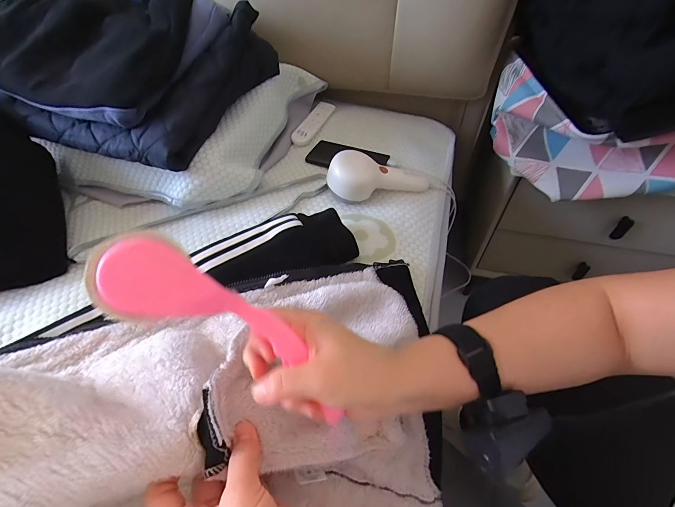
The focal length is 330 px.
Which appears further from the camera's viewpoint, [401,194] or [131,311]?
[401,194]

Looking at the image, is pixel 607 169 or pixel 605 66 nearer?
pixel 605 66

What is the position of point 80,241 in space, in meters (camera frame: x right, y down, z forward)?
(-0.392, -0.019, 0.498)

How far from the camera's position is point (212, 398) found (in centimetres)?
23.9

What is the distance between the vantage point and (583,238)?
70.5 centimetres

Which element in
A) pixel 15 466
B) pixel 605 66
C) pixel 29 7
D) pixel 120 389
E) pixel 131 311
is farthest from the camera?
pixel 29 7

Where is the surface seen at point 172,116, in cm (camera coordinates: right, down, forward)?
(-23.3, -19.5, 46.3)

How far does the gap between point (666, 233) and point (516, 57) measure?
18.00 inches

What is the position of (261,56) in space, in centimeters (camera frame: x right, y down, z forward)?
(-13.3, -34.6, 57.4)

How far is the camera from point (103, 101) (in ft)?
1.516

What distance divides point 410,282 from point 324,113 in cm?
45.4

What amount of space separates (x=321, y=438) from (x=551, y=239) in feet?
2.302

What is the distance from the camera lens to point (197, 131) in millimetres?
500

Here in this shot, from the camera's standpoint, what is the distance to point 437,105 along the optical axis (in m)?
0.697

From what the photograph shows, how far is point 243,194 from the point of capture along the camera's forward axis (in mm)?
550

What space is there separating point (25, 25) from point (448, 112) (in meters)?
0.787

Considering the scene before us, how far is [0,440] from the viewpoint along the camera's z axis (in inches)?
8.13

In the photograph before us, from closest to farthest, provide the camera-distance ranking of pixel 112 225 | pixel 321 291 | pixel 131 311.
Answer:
pixel 131 311 < pixel 321 291 < pixel 112 225

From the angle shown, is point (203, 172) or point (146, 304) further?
point (203, 172)

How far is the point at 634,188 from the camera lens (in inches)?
21.57

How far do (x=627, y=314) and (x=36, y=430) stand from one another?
44.0 cm

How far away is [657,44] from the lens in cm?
37.4

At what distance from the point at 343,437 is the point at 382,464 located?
0.156ft
